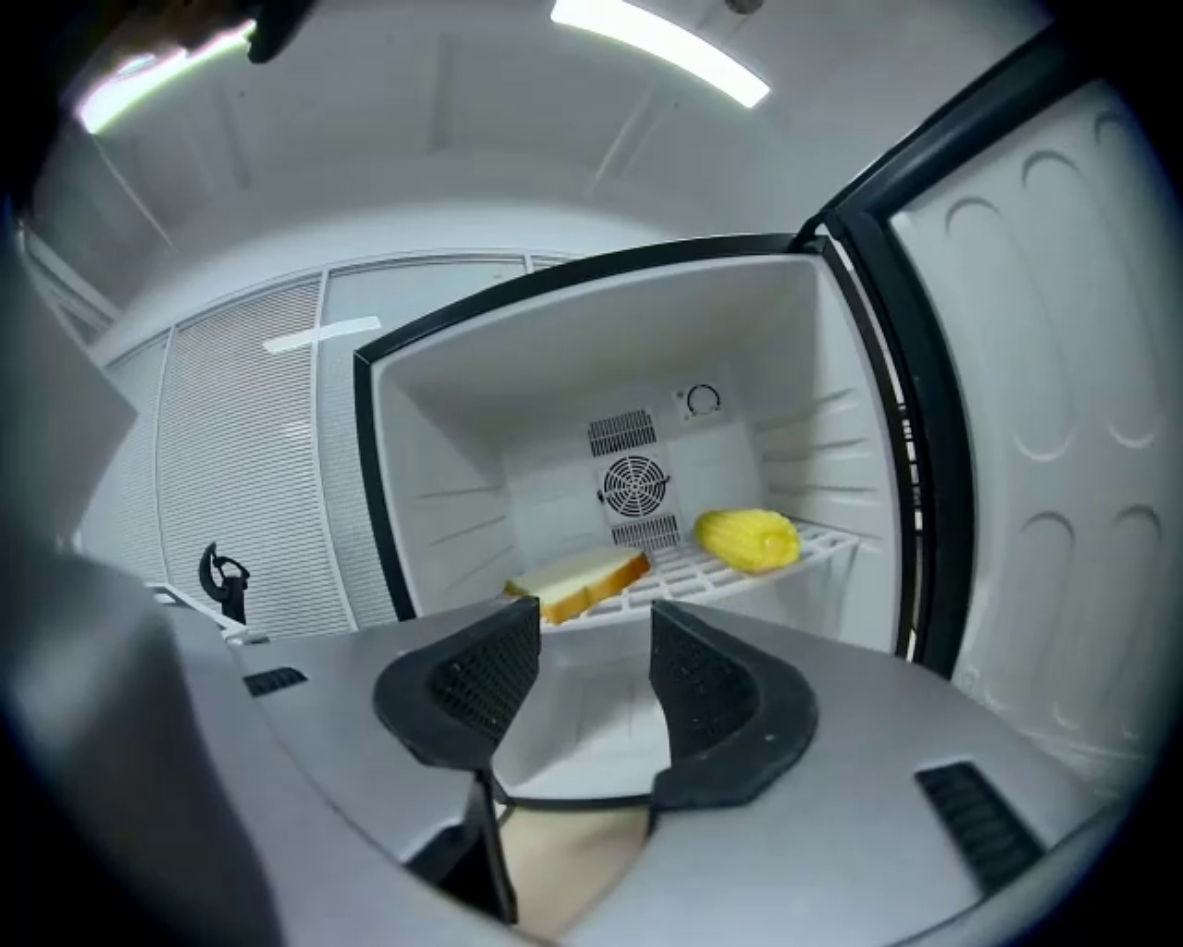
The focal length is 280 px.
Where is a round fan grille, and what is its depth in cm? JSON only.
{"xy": [634, 481], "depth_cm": 36.1}
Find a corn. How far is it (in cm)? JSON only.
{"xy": [753, 541], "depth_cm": 17.9}
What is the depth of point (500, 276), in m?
1.30
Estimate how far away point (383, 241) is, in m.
1.03
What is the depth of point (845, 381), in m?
0.17
